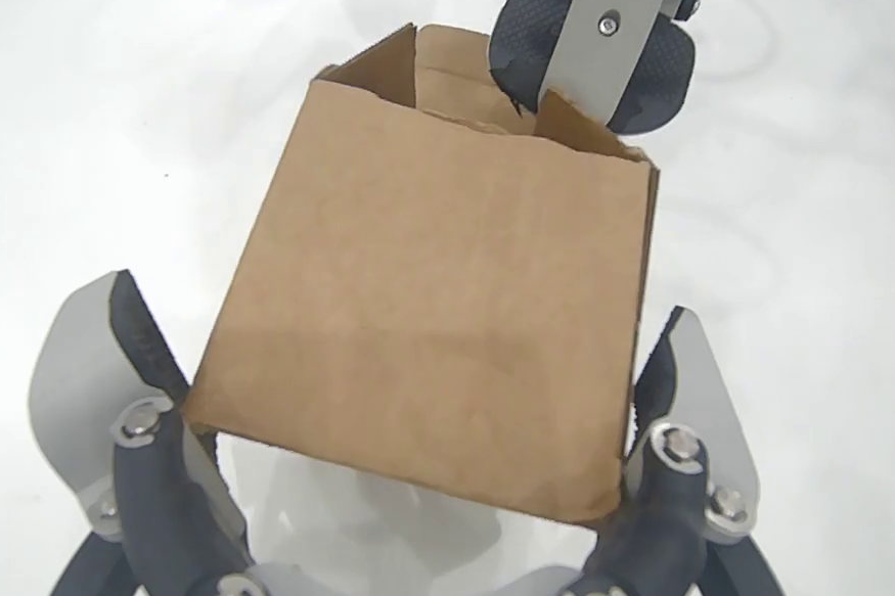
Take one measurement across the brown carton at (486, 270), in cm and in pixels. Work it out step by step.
Actual span: about 8.2 cm
Opposite edges: (260, 208), (638, 312)
Apparent span = sqrt((638 - 260)^2 + (312 - 208)^2) = 392 px
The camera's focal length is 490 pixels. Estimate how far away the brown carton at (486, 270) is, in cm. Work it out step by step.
Distance = focal length * actual span / apparent span = 490 * 8.2 / 392 = 10.2 cm
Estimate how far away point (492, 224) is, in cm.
10.3
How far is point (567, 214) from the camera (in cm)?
10.4
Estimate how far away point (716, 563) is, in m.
0.074
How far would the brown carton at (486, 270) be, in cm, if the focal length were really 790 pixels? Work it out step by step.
Distance = focal length * actual span / apparent span = 790 * 8.2 / 392 = 16.5 cm
